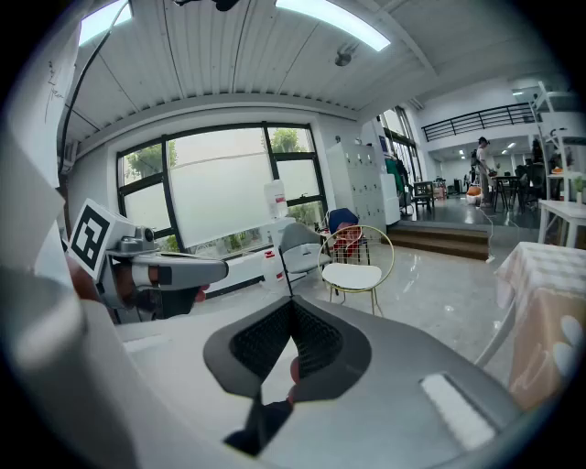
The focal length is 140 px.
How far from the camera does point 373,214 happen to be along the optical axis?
223.4cm

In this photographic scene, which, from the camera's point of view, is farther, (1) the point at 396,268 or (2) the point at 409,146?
(2) the point at 409,146

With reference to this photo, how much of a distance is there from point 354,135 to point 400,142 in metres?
2.920

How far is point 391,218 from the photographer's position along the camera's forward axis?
243.1 cm

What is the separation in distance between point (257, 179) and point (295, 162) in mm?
754

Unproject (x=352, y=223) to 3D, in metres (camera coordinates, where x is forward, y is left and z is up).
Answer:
(1.827, -0.801, 0.095)

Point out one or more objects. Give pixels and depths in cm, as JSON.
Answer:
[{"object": "cushion", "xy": [351, 276], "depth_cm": 88.4}]

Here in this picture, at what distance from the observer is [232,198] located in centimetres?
198.2

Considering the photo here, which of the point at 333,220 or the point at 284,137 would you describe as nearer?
the point at 333,220

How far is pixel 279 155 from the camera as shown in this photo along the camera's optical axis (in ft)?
7.123

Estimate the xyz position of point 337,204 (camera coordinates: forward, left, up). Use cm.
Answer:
(236.3, -76.6, 46.2)

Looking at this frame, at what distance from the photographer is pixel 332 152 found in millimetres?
2082

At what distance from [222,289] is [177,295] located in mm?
2017

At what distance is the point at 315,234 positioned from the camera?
1525 mm

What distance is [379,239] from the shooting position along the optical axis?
7.731ft

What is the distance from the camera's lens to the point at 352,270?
944 mm

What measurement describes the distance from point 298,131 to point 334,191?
1357 millimetres
